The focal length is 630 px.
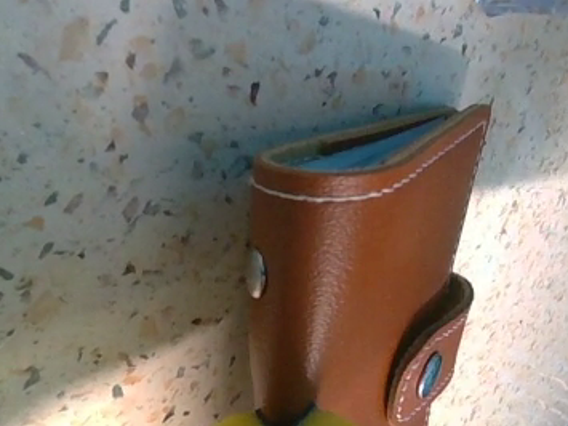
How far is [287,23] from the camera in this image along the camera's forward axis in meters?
0.095

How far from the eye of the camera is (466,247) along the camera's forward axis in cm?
17.9

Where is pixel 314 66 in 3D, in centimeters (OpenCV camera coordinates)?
(0.5, -2.4, 10.4)

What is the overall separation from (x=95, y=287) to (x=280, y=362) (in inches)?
1.14

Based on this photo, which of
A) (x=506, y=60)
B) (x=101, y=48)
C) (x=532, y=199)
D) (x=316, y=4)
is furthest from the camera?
(x=532, y=199)

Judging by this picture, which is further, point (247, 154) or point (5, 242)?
point (247, 154)

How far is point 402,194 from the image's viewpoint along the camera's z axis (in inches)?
3.63

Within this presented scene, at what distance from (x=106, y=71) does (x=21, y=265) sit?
27 millimetres

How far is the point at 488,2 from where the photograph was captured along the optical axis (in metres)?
0.130

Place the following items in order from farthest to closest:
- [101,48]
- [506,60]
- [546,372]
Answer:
1. [546,372]
2. [506,60]
3. [101,48]

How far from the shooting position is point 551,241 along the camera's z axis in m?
0.234

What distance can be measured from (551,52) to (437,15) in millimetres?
60

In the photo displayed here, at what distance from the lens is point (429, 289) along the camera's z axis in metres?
0.124

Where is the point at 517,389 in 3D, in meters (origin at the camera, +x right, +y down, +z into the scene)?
(0.109, 0.082, 0.289)

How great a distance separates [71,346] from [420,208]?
0.059 metres

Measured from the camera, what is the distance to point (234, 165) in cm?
9.9

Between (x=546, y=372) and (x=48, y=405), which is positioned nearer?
(x=48, y=405)

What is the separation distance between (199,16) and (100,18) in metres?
0.015

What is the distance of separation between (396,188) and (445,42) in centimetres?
5.3

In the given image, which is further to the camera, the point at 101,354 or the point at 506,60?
the point at 506,60

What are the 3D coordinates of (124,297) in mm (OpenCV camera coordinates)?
(-24, 13, 94)

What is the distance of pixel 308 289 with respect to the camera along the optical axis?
8.0cm

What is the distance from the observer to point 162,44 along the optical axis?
81mm
